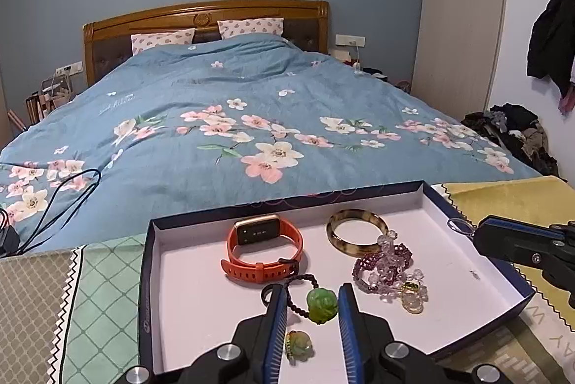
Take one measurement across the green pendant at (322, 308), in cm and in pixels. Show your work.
True size: about 1.5 cm
Edge pixels: (320, 287), (324, 322)
Size in pixels = sqrt((324 - 320)^2 + (322 - 287)^2) = 35 px
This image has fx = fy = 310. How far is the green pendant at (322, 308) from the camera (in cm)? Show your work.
Depth = focal length * true size / size in pixels = 310 * 1.5 / 35 = 13.3 cm
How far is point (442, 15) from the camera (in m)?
1.876
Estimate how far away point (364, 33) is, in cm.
213.6
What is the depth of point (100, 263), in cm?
23.8
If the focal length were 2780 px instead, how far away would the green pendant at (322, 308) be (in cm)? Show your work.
Depth = focal length * true size / size in pixels = 2780 * 1.5 / 35 = 119.1 cm
